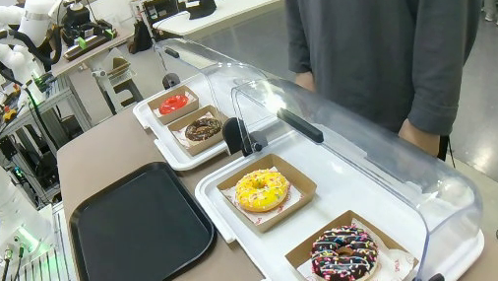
Operator: Suppose two copies of the display case at x=430, y=210 slid sideways at the same speed in opposite directions. Which way, right or left, is the one that exits the photo first going?
Robot: Right
Operator: Which border of the frame, left or right, lies furthest from the display case at x=430, y=210?
Robot: Left
Operator: From the viewpoint of someone facing the lens, which side is the sprinkled chocolate donut at x=345, y=251 on when compared to the yellow donut at x=262, y=188, right or left?
Robot: Left
